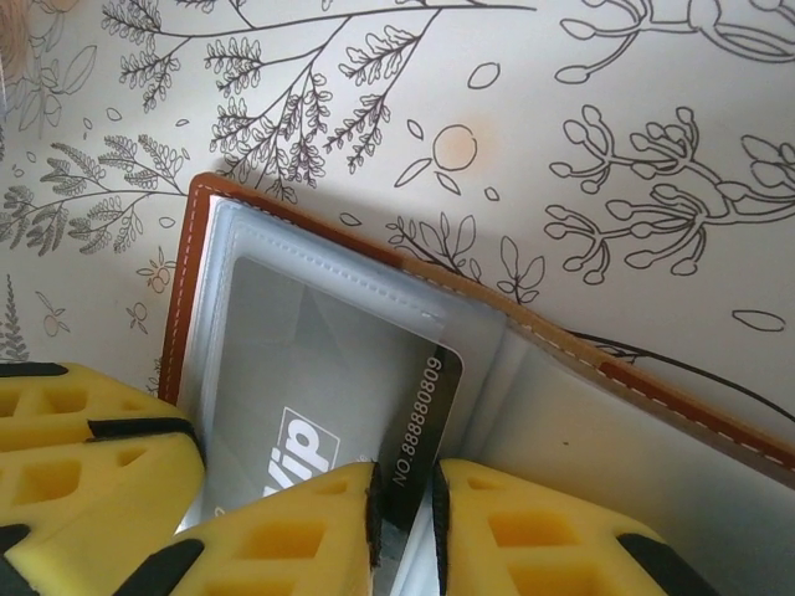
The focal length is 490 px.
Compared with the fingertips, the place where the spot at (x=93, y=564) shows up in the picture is lower.
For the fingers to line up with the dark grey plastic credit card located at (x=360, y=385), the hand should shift 0.4 inches to the left.
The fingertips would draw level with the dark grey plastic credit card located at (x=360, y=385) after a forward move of 0.4 inches.
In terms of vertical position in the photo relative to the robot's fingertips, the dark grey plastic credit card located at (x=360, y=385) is further up.
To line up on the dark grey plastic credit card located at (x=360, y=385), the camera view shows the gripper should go up.
